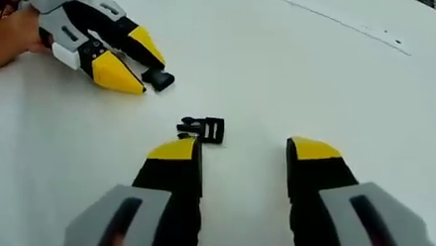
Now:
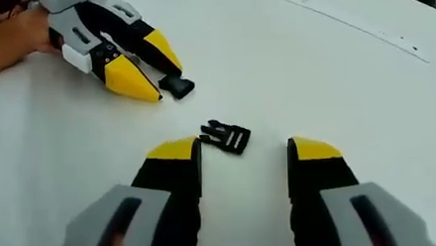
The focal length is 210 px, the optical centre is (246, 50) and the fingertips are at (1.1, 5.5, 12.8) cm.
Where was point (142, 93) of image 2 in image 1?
[127, 86]
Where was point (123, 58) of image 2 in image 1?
[109, 53]
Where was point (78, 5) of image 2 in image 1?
[66, 4]
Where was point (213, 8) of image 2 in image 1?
[198, 4]
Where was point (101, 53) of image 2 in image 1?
[88, 49]
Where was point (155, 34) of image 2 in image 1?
[138, 30]
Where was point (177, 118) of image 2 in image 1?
[159, 110]
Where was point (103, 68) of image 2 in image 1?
[91, 64]
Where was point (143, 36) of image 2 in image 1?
[127, 32]
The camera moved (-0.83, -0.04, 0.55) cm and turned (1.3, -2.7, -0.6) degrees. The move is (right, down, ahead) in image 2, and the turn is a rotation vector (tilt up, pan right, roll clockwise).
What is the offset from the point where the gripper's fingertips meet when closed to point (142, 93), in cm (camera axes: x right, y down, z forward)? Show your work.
Same point in image 1: (127, 86)
Lens distortion: too large to triangulate
Estimated depth ≈ 15.5 cm
Right of the camera ≈ -8.6 cm
Down from the camera ≈ 3.5 cm
From the fingertips = (right, down, depth) - fingertips = (-8.6, 3.5, 15.5) - (1.1, 5.5, 12.8) = (-9.7, -2.0, 2.7) cm
Between the fingers? no
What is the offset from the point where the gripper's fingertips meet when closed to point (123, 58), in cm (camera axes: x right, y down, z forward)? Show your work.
Same point in image 1: (109, 53)
Lens distortion: too large to triangulate
Estimated depth ≈ 15.3 cm
Right of the camera ≈ -10.2 cm
Down from the camera ≈ 0.6 cm
From the fingertips = (right, down, depth) - fingertips = (-10.2, 0.6, 15.3) - (1.1, 5.5, 12.8) = (-11.3, -4.9, 2.5) cm
Between the fingers? no
